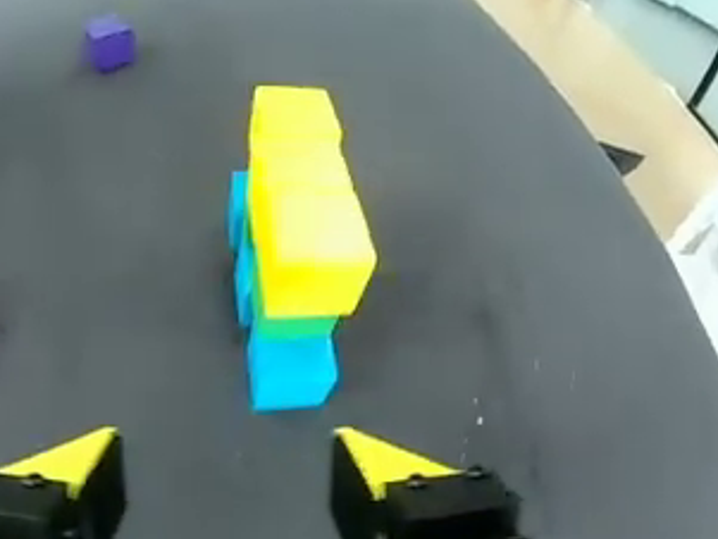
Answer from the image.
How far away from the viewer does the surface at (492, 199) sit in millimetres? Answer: Estimated at 330 mm.
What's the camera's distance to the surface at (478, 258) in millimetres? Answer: I'd say 293 mm.
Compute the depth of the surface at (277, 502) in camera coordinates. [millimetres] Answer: The surface at (277, 502) sits about 183 mm away.
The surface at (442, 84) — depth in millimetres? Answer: About 408 mm from the camera.
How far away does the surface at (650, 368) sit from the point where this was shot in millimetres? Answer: Roughly 282 mm.
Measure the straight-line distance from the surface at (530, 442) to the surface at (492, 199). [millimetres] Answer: About 164 mm, straight-line.
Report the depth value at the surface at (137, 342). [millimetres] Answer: 205 mm or so.
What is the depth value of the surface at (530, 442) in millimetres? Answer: The surface at (530, 442) sits about 230 mm away.
